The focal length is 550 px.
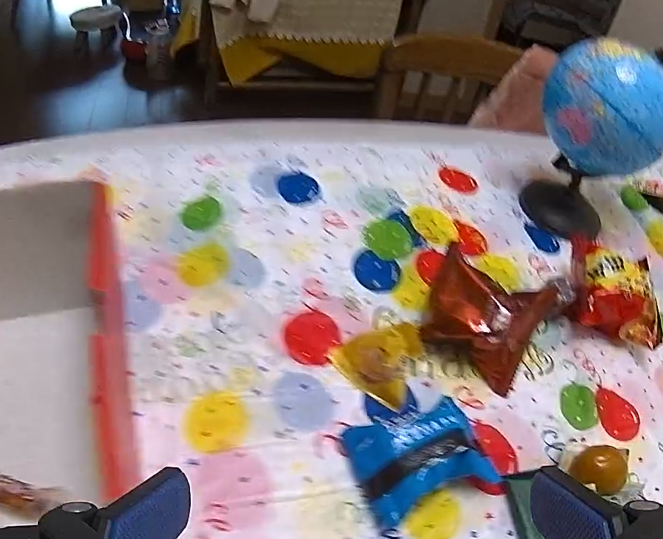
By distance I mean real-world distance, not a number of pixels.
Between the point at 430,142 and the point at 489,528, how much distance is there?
441 millimetres

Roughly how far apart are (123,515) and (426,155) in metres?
0.547

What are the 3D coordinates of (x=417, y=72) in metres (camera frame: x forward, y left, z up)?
(0.916, -0.145, 0.349)

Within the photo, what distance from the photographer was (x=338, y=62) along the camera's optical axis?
1999mm

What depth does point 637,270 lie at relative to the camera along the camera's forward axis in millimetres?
410

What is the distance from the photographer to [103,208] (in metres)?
0.297

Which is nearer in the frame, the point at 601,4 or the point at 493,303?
the point at 493,303

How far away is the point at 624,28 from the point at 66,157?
1.176m

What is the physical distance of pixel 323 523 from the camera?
0.288 meters

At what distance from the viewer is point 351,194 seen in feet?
1.693

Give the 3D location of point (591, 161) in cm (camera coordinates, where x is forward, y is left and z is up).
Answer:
(46.3, -23.8, 10.7)

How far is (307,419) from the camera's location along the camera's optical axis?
33.7 cm

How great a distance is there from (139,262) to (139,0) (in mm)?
2740

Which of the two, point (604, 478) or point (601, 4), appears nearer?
point (604, 478)

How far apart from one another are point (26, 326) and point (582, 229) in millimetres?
525

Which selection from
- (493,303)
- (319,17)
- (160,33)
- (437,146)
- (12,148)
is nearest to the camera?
(493,303)

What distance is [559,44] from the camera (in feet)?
10.189

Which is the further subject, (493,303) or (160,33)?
(160,33)

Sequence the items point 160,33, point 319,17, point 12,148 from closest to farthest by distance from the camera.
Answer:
1. point 12,148
2. point 319,17
3. point 160,33

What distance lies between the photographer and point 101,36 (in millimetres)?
2574

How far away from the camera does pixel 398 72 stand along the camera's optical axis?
0.877 meters

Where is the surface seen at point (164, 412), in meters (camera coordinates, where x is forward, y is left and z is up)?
(0.325, 0.106, -0.087)

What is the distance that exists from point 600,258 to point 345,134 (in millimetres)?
306
